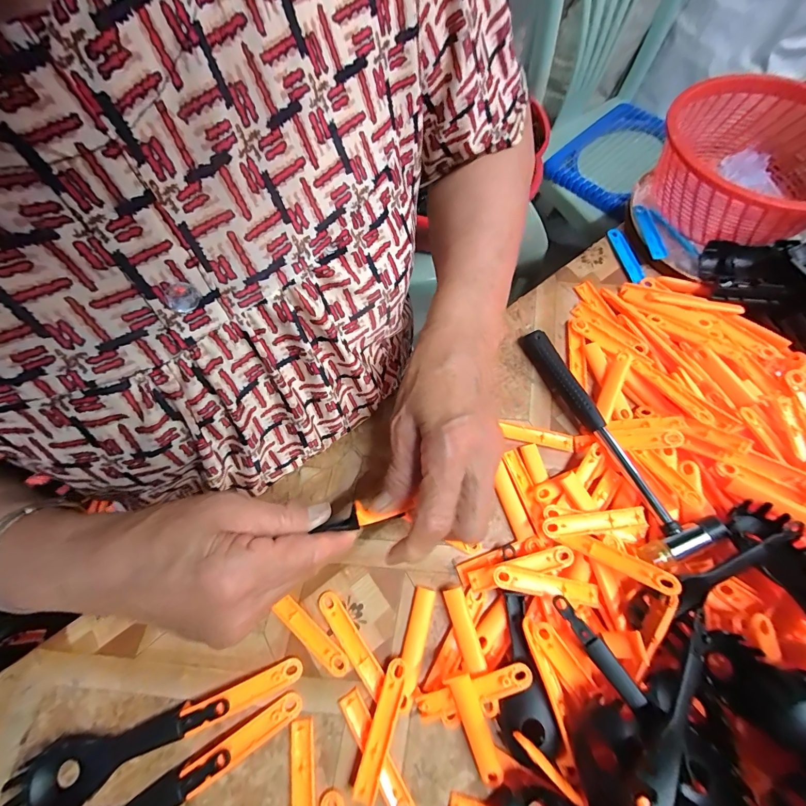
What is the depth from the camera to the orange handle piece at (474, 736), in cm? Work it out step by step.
Edges: (457, 676), (497, 784)
True span parallel to the image plane ~ 7.3 cm
Apparent span = sqrt((497 - 457)**2 + (784 - 676)**2) = 115 px
Focal length ~ 370 px
Depth = focal length * true span / apparent span = 370 * 7.3 / 115 = 23.5 cm
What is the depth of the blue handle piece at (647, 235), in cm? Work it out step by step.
Edges: (638, 205), (660, 260)
True span parallel to the image plane ~ 6.1 cm
Apparent span = sqrt((660 - 638)**2 + (260 - 205)**2) = 59 px
Depth = focal length * true span / apparent span = 370 * 6.1 / 59 = 38.3 cm
